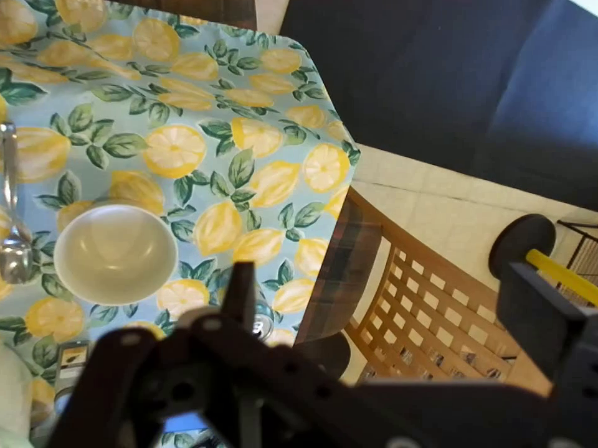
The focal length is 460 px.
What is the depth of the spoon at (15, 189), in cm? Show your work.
Physical size ~ 20.0 cm
Opposite edges: (15, 126), (15, 284)
Size in the image = 284 - 126 = 158 px
Distance from the camera = focal length * physical size / size in the image = 460 * 20.0 / 158 = 58.2 cm
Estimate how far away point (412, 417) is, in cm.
8.5
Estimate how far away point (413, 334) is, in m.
1.137
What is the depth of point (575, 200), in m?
2.125
